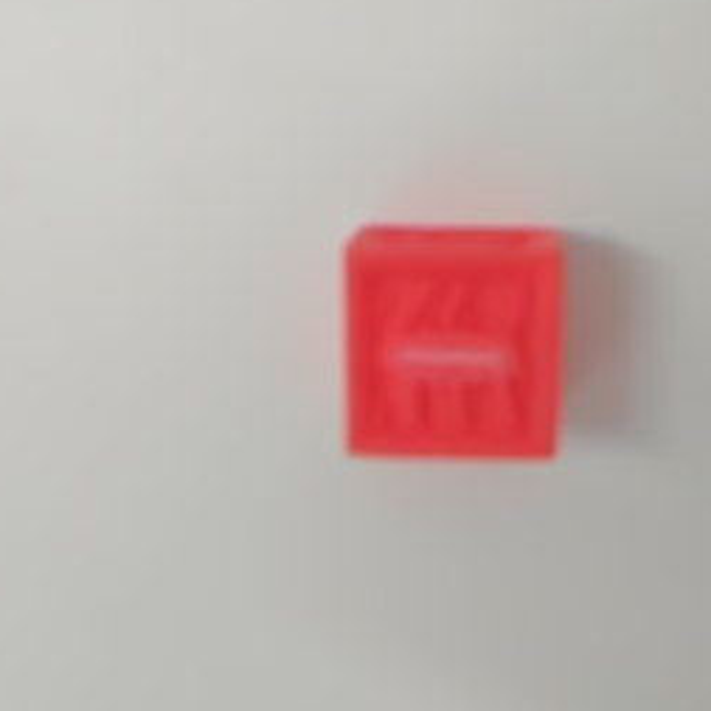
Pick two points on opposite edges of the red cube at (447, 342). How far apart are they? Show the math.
Real size ≈ 5.3 cm
Edges: (347, 342), (560, 342)
Size in the image = 560 - 347 = 213 px
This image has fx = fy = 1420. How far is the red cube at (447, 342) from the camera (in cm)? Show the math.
Depth = focal length * real size / size in the image = 1420 * 5.3 / 213 = 35.3 cm
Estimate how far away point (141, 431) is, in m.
0.41
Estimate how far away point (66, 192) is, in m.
0.39
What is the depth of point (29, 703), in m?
0.43
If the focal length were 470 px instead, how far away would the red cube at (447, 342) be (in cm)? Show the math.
Depth = focal length * real size / size in the image = 470 * 5.3 / 213 = 11.7 cm
